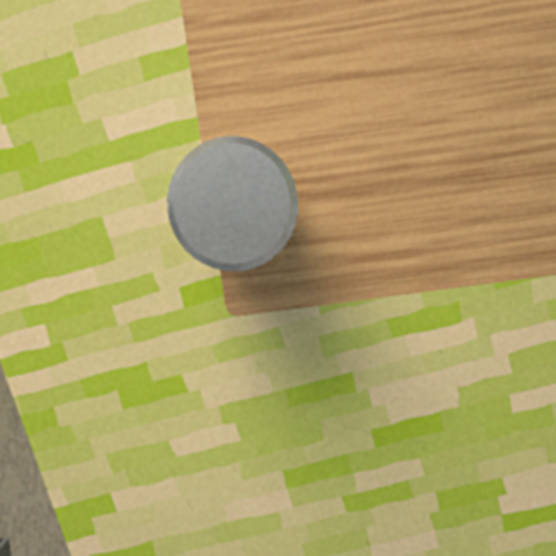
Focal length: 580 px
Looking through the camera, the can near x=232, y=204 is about 29 cm away.
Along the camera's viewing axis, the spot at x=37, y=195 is 42 cm out.
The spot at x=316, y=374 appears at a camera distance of 42 cm.
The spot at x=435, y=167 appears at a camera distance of 41 cm.
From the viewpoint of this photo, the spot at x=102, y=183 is 42 cm away.
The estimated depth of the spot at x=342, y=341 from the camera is 42 cm.
